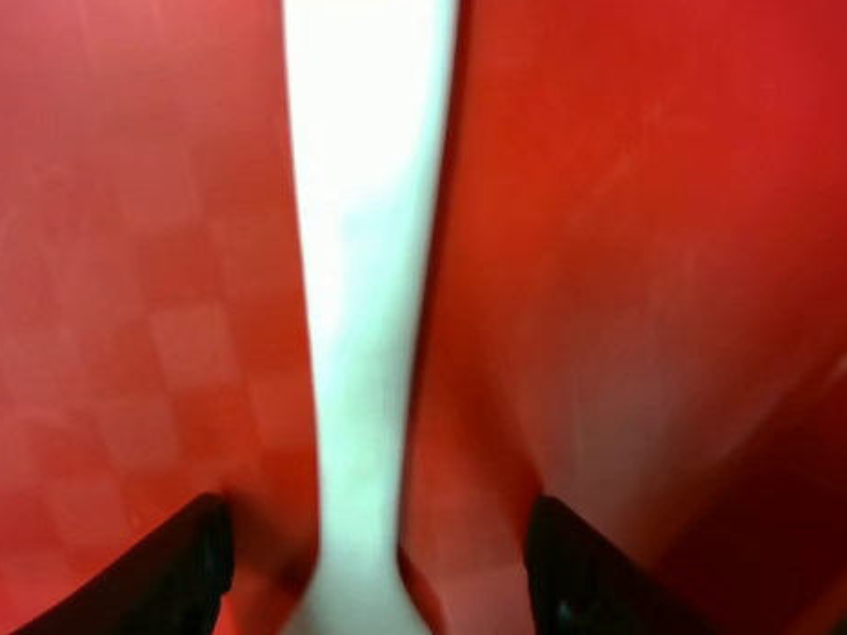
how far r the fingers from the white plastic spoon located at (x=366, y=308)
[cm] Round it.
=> around 4 cm
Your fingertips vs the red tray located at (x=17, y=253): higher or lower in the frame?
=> lower
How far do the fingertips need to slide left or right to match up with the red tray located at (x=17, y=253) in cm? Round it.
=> left: 5 cm
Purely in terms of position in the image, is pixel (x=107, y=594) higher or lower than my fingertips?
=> lower
